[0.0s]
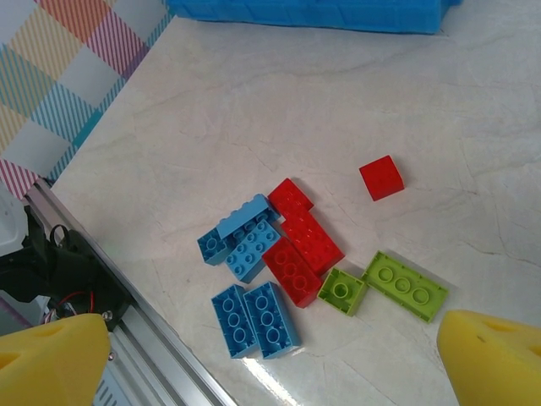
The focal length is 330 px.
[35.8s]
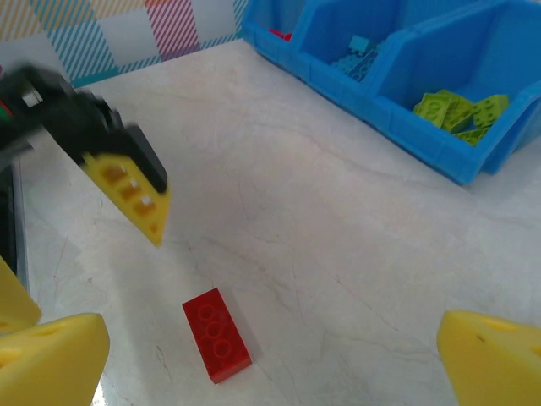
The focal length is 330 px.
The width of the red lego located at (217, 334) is 3.1 cm.
